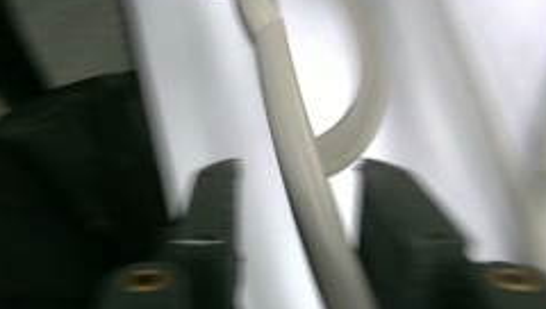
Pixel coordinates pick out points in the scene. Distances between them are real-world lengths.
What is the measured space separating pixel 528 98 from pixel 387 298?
21.2 cm

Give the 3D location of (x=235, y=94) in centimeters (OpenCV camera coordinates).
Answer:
(-2.1, -3.4, 28.1)

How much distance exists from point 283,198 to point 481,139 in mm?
103

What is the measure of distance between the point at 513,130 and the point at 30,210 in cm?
28.2

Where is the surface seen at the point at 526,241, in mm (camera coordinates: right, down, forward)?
(115, 40, 226)

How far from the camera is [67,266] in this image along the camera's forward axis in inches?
11.85

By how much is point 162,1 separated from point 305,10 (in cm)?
9.4

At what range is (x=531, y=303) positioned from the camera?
0.063m

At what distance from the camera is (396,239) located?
7.7 centimetres

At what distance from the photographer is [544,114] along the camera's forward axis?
0.820ft

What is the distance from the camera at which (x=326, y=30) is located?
291 mm

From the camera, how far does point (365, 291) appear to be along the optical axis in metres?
0.086

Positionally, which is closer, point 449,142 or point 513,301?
point 513,301

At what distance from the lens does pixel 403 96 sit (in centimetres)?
26.5

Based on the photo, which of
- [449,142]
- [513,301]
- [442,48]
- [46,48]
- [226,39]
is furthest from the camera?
[46,48]

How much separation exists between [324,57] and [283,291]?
0.132 m

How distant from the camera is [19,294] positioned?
0.866 feet

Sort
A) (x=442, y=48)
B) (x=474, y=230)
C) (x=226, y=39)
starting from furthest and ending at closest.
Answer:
(x=226, y=39)
(x=442, y=48)
(x=474, y=230)

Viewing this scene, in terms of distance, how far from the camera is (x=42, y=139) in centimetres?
39.9

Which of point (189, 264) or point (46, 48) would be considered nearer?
point (189, 264)

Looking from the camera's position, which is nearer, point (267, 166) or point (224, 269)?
point (224, 269)

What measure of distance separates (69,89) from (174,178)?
0.226 metres

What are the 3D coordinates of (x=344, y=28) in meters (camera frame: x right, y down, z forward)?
(0.041, -0.073, 0.289)
